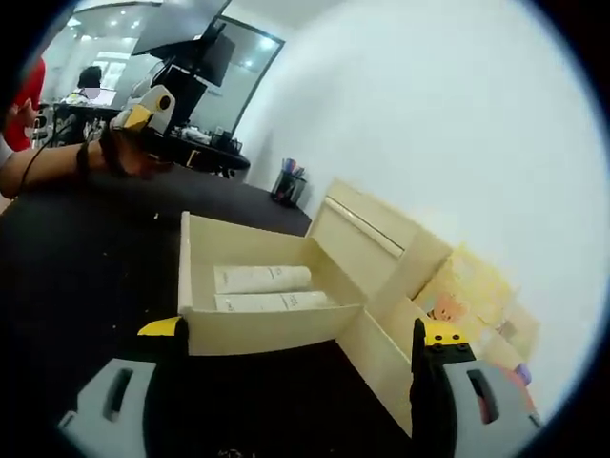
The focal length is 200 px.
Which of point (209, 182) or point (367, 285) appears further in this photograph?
point (209, 182)

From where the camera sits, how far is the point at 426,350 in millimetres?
67

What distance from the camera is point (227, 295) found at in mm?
169

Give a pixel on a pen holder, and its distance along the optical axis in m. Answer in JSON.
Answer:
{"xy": [285, 185], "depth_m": 0.620}

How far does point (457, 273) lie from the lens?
204mm

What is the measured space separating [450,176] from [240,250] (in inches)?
15.04

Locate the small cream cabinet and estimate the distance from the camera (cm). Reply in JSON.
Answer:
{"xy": [381, 252], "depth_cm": 18.0}

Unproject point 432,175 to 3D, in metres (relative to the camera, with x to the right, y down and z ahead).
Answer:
(0.260, -0.108, 0.335)

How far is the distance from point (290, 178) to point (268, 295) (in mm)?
485

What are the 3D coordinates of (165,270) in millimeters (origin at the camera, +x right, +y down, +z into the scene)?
(-139, 42, 167)

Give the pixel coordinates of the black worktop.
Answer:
[87, 248]

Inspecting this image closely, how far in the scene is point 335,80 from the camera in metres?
0.679

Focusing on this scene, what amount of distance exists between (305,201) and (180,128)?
0.896 meters

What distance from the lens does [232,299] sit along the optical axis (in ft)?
0.535

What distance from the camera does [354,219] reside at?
0.703ft

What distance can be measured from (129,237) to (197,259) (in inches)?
3.70

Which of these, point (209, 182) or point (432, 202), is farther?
point (209, 182)

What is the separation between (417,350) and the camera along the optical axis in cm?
7.5

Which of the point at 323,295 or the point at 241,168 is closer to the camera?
the point at 323,295

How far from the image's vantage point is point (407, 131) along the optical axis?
394mm
